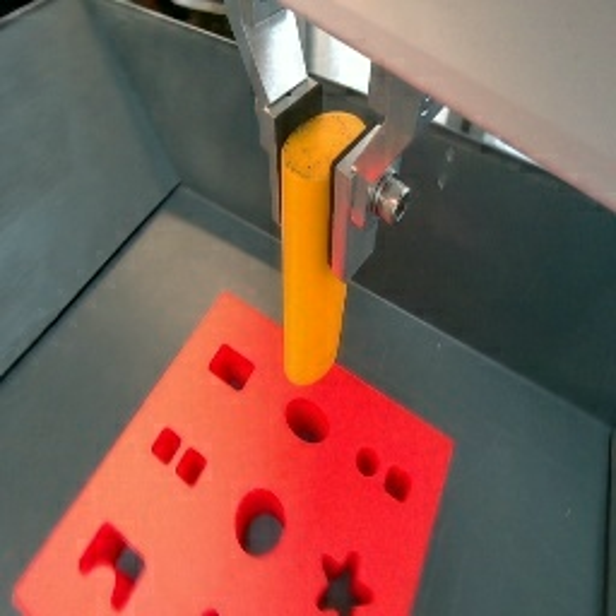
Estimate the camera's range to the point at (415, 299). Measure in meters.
0.410 meters

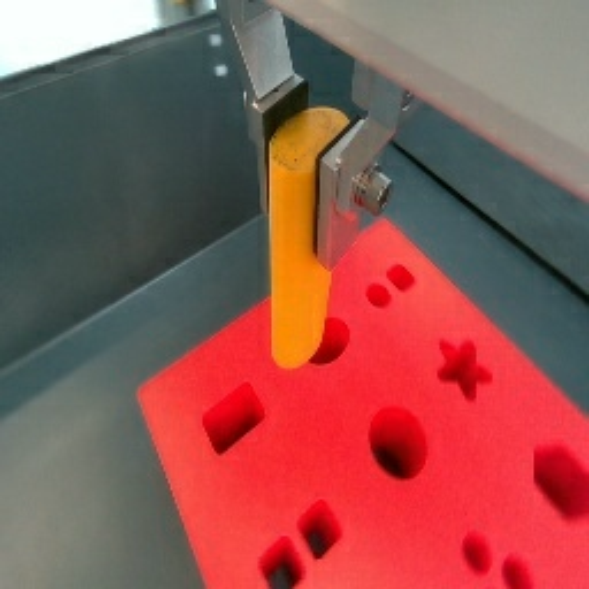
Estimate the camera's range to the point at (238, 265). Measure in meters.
0.356 meters

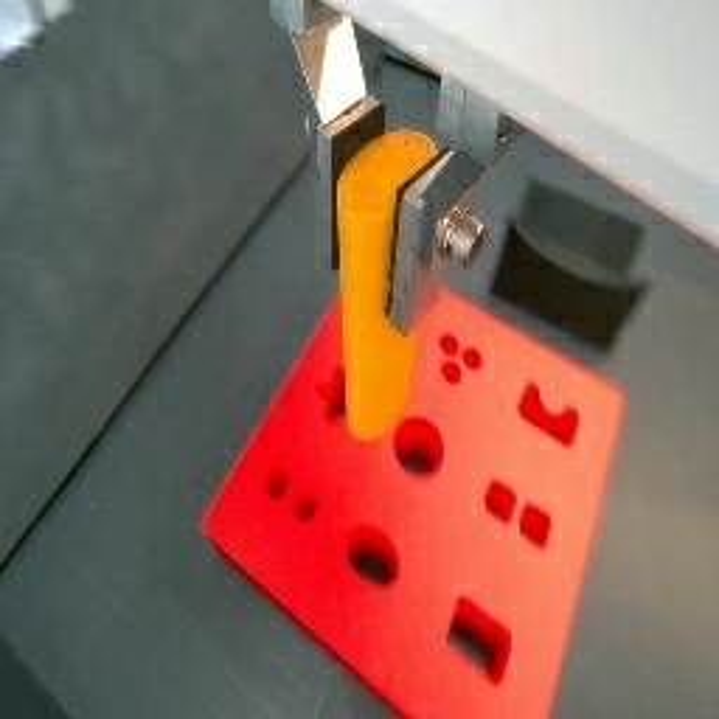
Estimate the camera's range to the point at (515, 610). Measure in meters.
0.272 meters

